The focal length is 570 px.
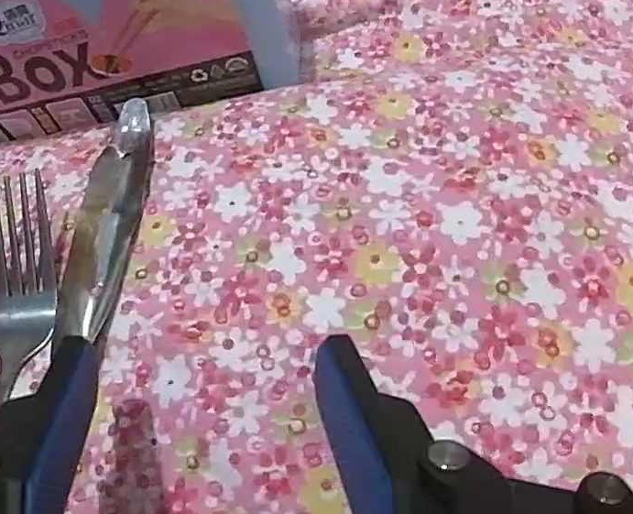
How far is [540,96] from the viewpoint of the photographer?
17.1cm

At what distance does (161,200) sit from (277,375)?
7.6 centimetres

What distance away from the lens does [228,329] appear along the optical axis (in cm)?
14.8

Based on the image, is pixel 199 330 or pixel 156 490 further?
pixel 199 330

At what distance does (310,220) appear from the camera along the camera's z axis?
0.163m

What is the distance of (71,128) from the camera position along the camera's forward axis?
0.725 ft

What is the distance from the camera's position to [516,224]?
147 mm

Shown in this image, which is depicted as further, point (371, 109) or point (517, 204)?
point (371, 109)

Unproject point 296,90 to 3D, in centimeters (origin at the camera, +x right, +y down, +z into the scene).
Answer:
(-0.6, -6.1, 20.0)

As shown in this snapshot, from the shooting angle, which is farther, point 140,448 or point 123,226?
point 123,226

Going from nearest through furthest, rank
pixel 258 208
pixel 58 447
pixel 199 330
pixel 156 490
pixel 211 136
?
pixel 58 447, pixel 156 490, pixel 199 330, pixel 258 208, pixel 211 136

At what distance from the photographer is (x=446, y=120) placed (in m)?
0.173

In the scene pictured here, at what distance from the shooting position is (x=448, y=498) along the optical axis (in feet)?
0.249

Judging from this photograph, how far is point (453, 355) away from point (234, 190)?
87 millimetres

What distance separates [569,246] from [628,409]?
0.045m

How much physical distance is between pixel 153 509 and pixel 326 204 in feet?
0.316

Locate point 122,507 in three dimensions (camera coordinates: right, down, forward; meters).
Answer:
(-0.045, 0.063, 0.123)

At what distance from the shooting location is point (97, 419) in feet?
0.455

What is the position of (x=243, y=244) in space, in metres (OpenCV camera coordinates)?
(-0.021, -0.004, 0.163)

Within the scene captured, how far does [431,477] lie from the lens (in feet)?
0.259

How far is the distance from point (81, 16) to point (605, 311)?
188mm

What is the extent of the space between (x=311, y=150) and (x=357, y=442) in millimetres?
107

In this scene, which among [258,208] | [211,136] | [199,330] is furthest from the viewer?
[211,136]
